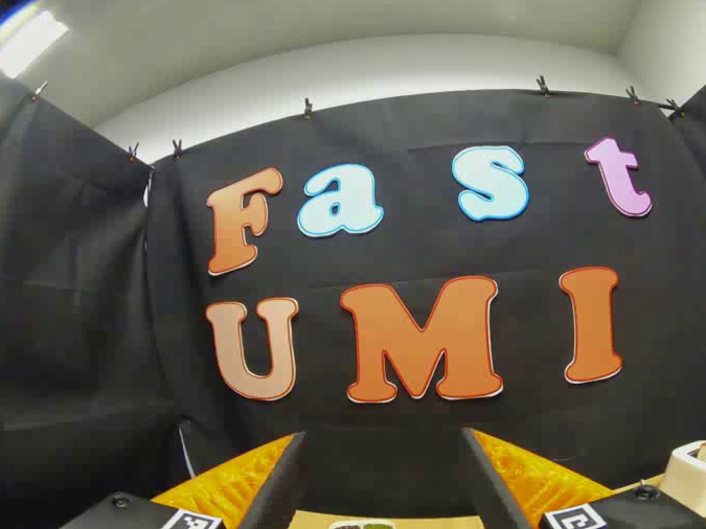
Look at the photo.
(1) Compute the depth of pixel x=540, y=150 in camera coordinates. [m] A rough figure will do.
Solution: 0.75 metres
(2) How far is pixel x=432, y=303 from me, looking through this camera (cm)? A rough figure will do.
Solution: 73 centimetres
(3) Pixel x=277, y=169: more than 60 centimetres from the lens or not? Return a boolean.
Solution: true
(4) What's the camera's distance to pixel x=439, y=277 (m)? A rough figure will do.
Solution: 0.74 metres
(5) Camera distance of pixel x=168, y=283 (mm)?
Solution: 997 millimetres
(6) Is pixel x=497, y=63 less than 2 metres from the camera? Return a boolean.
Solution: true
